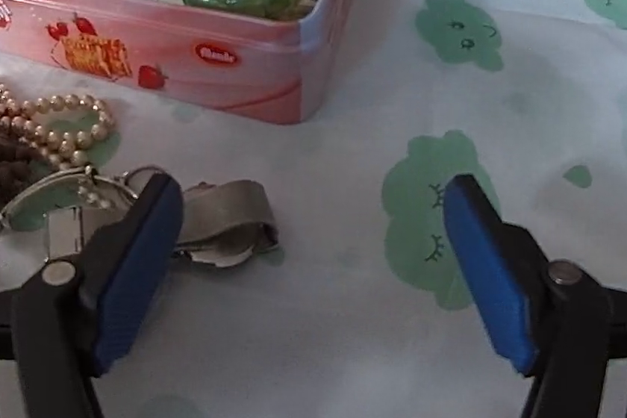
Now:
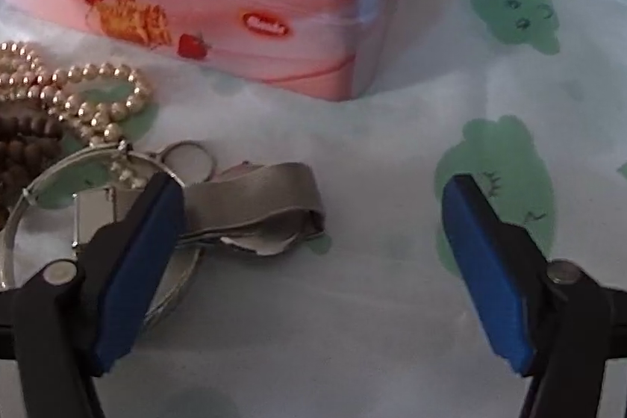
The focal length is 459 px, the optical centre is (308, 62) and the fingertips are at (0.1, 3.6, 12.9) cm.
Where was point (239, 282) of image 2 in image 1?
[199, 294]
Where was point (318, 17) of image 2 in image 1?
[266, 46]
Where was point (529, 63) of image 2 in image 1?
[473, 80]
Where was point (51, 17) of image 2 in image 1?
[19, 52]
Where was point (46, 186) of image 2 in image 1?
[18, 210]
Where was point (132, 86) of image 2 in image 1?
[96, 116]
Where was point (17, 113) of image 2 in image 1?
out of view
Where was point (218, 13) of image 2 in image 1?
[174, 45]
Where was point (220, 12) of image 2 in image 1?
[176, 44]
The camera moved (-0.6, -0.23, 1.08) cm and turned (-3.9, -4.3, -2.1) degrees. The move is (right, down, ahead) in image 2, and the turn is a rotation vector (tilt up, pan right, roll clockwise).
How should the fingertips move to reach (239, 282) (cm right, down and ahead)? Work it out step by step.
Same point in image 1: (199, 294)
Lens distortion: too large to triangulate
Estimated depth ≈ 11.9 cm
Right of the camera ≈ -2.0 cm
Down from the camera ≈ 6.3 cm
From the fingertips = (right, down, depth) - fingertips = (-2.0, 6.3, 11.9) - (0.1, 3.6, 12.9) = (-2.1, 2.7, -1.0) cm
Between the fingers? no
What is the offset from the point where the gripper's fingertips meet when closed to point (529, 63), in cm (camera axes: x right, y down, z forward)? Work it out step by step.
Same point in image 1: (473, 80)
Lens distortion: too large to triangulate
Estimated depth ≈ 17.7 cm
Right of the camera ≈ 9.3 cm
Down from the camera ≈ 0.1 cm
From the fingertips = (right, down, depth) - fingertips = (9.3, 0.1, 17.7) - (0.1, 3.6, 12.9) = (9.2, -3.5, 4.8) cm
Between the fingers? no
